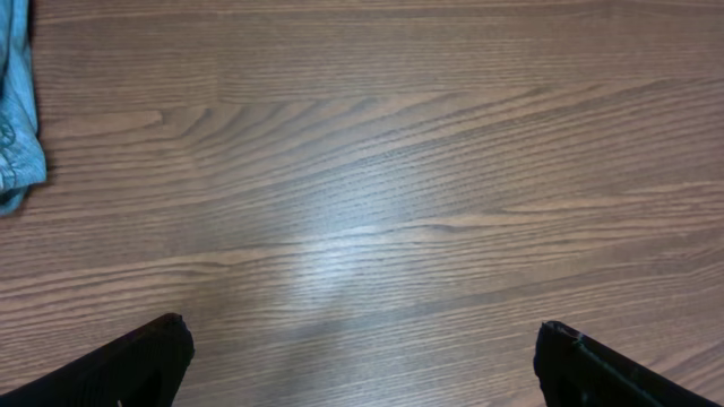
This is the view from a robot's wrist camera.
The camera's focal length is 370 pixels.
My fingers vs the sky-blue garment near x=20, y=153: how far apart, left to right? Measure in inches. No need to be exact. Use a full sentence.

The left-right offset of the sky-blue garment near x=20, y=153 with respect to the end effector is 9 inches to the left.

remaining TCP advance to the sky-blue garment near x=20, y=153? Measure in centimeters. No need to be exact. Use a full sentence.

Along where the gripper points, the separation between its tips and the sky-blue garment near x=20, y=153 is 17 centimeters.

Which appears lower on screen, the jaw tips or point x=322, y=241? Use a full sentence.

In the camera image, the jaw tips appear lower than point x=322, y=241.

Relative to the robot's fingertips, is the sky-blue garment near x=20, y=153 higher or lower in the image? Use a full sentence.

In the image, the sky-blue garment near x=20, y=153 appears higher than the robot's fingertips.

